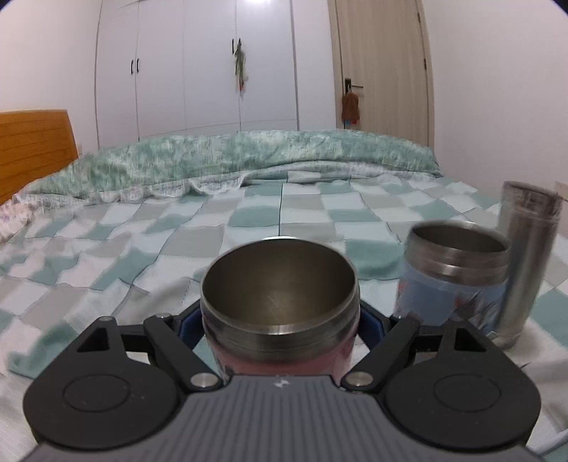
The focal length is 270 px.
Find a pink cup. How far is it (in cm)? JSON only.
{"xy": [280, 302], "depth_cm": 15.0}
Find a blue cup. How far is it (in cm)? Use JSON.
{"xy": [454, 277], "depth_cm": 12.5}
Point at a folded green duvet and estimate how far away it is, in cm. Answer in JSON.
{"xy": [249, 156], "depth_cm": 84.5}
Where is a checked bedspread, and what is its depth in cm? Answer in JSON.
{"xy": [178, 249], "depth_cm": 40.5}
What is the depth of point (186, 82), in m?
1.699
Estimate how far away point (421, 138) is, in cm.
198.6
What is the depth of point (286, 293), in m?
0.149
